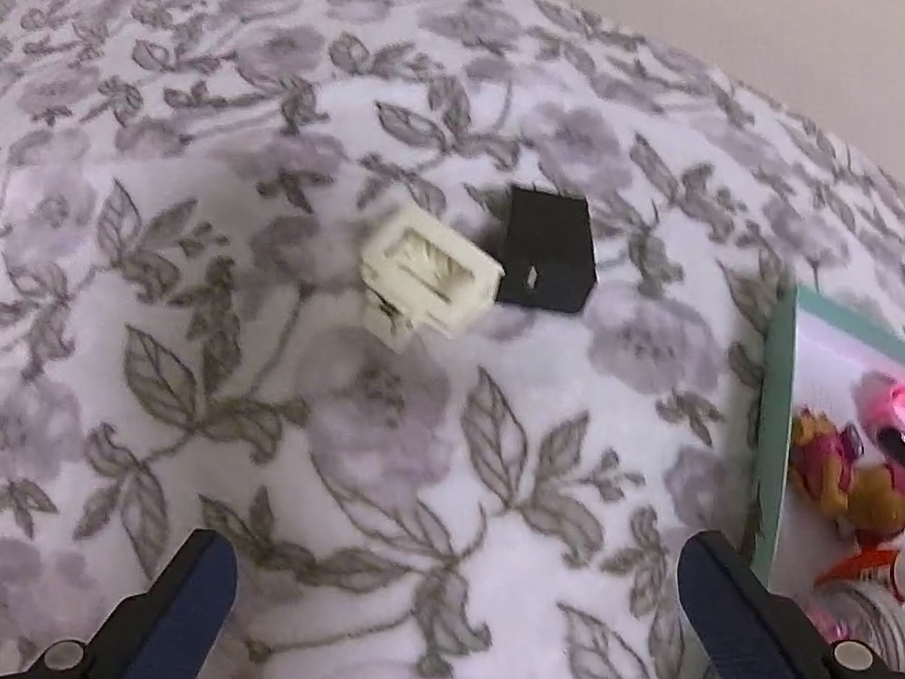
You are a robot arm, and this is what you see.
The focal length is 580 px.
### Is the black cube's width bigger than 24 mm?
Yes

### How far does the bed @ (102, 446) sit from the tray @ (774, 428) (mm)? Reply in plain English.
Approximately 287 mm.

